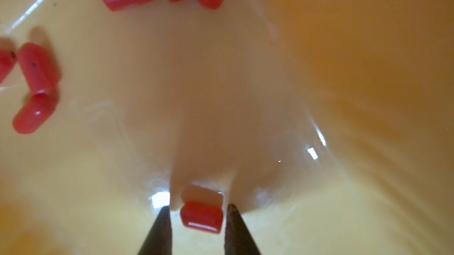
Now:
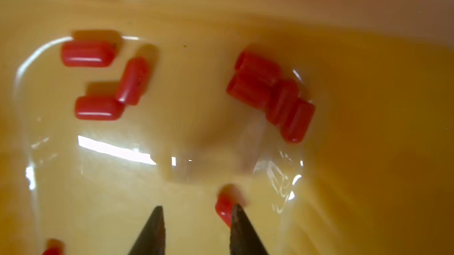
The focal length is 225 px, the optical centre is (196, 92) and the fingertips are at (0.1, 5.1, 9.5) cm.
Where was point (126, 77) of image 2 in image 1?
[23, 65]
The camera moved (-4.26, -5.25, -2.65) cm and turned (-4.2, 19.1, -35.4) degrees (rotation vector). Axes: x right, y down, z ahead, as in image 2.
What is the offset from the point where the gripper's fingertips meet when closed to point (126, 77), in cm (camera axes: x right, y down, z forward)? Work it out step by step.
Same point in image 1: (23, 65)
Lens distortion: small
Corrected for the turn = (23, 65) rotated by (4.2, -19.1, 35.4) degrees = (-63, -132)
Parallax in y = -132 - 77 = -209 px
Pixels from centre = -132 - 92 = -224 px
Depth = (focal length · move down - pixels from centre · move ahead) / parallax = (225 · (-5.25) - (-224) · (-2.65)) / (-209) = (-1181.25 - 593.6) / (-209) = -1774.85 / (-209) = 8.5 cm
Right of the camera = (x - centre x) · depth / focal length = (126 - 196) · 8.5 / 225 = -2.6 cm
Down from the camera = (y - centre y) · depth / focal length = (77 - 92) · 8.5 / 225 = -0.6 cm
Offset = (right, down, depth) - fingertips = (-2.6, -0.6, 8.5) - (0.1, 5.1, 9.5) = (-2.7, -5.7, -1.0) cm
Would closing now pinch that exact spot? no
